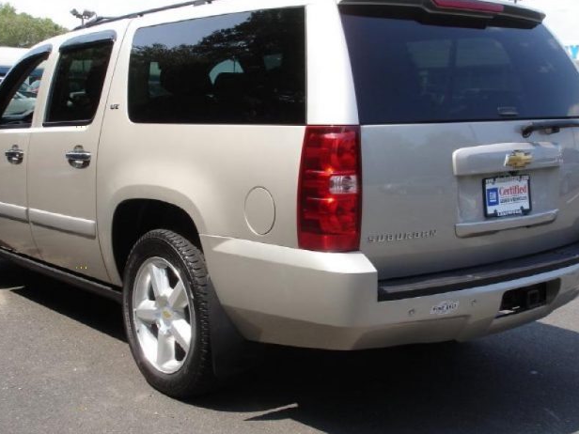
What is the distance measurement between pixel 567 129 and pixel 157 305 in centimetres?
228

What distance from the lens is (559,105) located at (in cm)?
405

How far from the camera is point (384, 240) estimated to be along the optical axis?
10.7 ft

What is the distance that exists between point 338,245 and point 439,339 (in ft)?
2.35

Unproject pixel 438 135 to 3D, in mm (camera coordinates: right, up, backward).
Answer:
(644, 352, -3393)

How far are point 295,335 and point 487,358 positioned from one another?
1.85 metres

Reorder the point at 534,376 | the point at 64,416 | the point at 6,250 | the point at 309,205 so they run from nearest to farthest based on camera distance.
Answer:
the point at 309,205 < the point at 64,416 < the point at 534,376 < the point at 6,250

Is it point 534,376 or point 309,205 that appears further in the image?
point 534,376

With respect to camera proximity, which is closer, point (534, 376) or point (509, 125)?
point (509, 125)

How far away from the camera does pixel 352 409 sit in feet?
13.0

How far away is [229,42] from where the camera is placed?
374cm

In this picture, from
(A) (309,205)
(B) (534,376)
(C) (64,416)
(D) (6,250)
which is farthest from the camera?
(D) (6,250)

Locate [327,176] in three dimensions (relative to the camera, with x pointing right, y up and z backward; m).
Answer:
(0.15, 0.17, -3.17)

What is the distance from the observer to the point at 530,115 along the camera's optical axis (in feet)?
12.6

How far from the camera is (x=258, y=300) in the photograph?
3422mm

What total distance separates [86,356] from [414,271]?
2234 millimetres

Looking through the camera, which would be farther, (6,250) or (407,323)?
(6,250)

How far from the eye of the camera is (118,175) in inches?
164

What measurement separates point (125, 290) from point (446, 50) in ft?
6.89

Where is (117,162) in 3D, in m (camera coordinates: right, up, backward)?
(-0.93, 0.29, -4.19)

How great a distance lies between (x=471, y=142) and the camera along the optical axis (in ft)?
11.5

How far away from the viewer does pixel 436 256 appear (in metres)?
3.44

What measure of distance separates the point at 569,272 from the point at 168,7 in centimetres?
254
